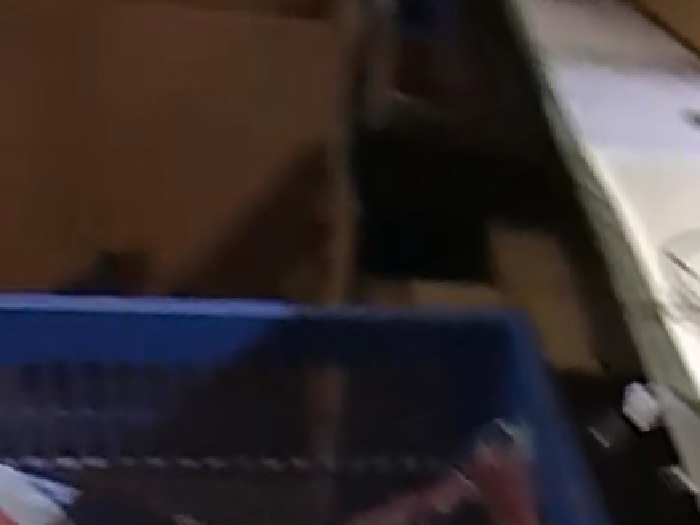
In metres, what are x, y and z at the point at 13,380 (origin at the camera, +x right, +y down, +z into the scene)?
(-0.324, 0.114, 0.915)

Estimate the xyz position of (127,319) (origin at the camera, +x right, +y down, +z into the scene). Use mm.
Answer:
(-212, 54, 897)

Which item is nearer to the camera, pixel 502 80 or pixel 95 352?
pixel 95 352

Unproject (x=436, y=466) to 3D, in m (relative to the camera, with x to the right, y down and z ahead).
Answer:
(0.097, 0.229, 1.034)

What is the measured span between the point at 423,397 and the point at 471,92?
712mm

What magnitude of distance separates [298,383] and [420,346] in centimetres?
12.8

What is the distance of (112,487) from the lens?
3.274ft

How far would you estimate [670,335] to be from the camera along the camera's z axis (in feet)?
1.583

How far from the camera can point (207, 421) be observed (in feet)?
3.145

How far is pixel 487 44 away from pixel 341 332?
2.276 feet

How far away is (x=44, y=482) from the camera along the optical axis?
37.84 inches

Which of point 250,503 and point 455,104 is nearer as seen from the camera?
point 250,503

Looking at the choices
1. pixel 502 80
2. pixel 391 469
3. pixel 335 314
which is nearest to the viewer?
pixel 335 314

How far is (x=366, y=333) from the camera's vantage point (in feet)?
2.976

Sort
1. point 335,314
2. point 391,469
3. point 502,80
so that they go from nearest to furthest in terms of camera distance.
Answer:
point 335,314 → point 391,469 → point 502,80

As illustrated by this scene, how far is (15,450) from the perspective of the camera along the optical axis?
95.6cm

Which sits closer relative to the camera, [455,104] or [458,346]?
[458,346]

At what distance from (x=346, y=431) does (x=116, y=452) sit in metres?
0.240

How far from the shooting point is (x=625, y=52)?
1.022 metres

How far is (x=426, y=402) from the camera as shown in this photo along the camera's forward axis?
3.129 feet

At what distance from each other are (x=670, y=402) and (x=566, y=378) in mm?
597

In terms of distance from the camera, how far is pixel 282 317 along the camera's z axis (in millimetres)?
895

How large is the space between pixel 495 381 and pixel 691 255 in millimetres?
416
